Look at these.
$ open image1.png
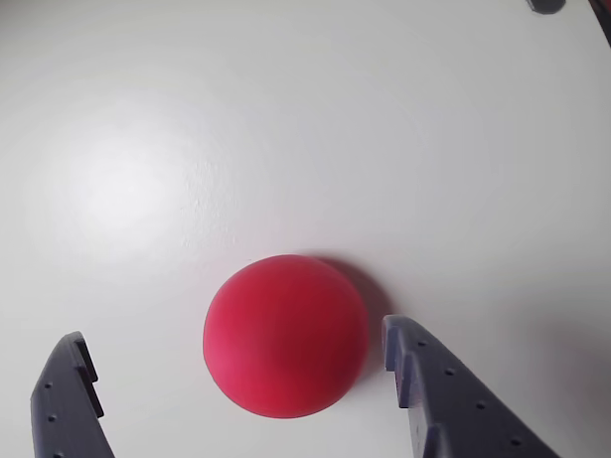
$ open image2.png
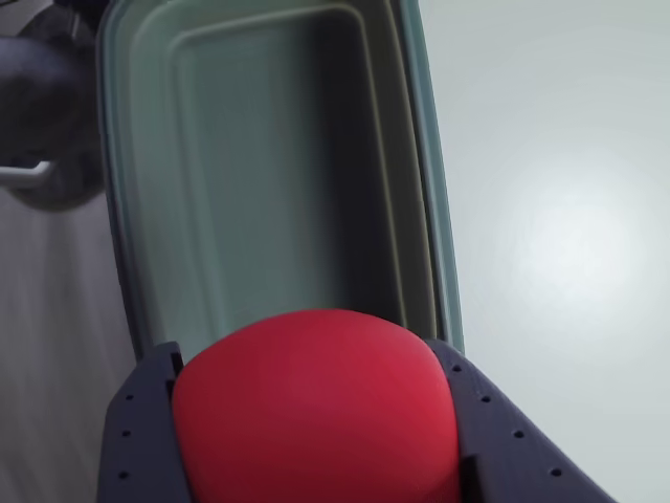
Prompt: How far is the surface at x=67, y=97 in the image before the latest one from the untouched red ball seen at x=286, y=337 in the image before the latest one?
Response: 15.8 centimeters

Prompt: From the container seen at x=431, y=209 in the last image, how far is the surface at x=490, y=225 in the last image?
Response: 6.8 centimeters

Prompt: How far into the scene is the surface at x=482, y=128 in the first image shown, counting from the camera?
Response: 22.5 centimeters

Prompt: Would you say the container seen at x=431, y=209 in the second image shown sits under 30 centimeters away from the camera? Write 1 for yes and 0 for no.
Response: 1

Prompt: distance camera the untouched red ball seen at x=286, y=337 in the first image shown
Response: 17.6 centimeters

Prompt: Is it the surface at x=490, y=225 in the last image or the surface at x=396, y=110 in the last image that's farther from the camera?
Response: the surface at x=490, y=225 in the last image

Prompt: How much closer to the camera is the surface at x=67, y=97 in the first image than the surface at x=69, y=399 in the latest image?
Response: 82.1 centimeters

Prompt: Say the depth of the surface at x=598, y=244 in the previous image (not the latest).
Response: 22.4 centimeters

